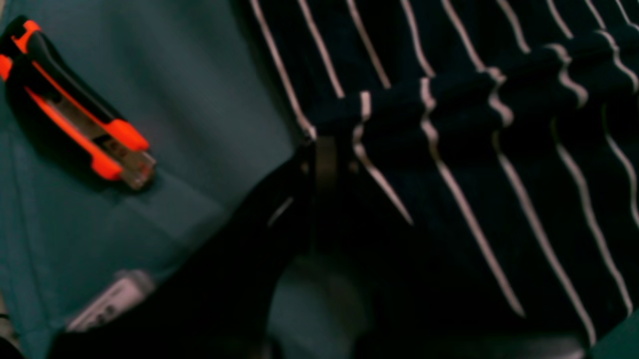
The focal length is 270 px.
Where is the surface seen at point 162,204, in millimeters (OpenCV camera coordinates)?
(-95, 13, 158)

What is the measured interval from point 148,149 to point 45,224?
78 millimetres

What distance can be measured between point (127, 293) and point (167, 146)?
8.3cm

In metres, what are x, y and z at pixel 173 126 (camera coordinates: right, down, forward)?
(-0.092, -0.034, 0.163)

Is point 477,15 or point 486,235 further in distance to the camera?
point 477,15

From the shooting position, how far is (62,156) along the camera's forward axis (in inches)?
6.54

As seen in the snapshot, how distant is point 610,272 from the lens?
126mm

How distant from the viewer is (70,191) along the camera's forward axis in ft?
0.54

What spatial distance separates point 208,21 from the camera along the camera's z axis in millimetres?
170

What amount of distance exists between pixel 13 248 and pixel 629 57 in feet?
1.18

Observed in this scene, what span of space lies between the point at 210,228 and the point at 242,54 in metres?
0.11

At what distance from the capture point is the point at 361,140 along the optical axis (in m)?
0.14

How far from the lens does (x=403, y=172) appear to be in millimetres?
137

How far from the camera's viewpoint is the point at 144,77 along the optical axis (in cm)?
16.9

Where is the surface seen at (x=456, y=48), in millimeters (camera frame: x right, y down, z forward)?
(76, -77, 156)

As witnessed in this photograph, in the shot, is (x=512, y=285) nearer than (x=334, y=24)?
Yes

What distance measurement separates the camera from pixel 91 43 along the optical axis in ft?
0.57

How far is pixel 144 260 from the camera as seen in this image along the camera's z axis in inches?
6.08

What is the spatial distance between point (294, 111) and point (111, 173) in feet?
0.36

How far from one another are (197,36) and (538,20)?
0.664 ft
